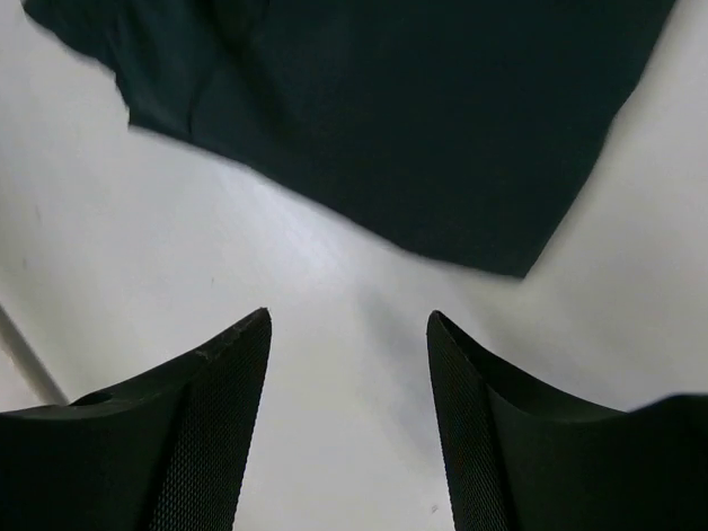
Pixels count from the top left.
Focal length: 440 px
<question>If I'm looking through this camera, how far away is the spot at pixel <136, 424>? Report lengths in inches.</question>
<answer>2.6</answer>
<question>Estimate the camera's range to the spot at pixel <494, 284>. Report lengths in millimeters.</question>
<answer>203</answer>
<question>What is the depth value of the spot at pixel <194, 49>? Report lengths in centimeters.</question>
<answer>21.2</answer>
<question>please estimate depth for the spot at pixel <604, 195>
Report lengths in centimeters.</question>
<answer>18.1</answer>
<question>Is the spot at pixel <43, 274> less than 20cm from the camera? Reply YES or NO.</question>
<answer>NO.</answer>
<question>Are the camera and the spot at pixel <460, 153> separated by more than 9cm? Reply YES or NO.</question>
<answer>YES.</answer>
